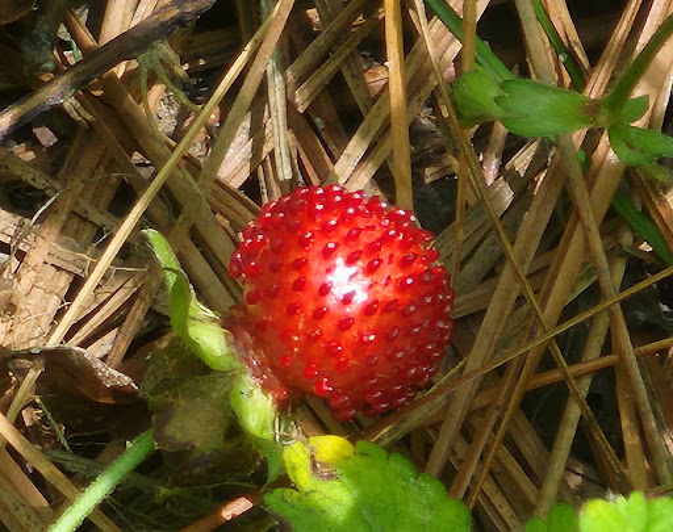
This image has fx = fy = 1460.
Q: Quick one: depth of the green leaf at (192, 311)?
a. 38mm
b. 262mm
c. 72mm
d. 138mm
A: c
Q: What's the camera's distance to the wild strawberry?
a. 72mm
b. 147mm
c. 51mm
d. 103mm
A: a
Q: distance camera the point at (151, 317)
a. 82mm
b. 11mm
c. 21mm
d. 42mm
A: a
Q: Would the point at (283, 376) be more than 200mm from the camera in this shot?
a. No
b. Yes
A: a
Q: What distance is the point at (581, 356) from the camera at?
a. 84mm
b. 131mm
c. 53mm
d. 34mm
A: a
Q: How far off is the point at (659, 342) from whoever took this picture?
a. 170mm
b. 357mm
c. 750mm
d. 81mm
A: d
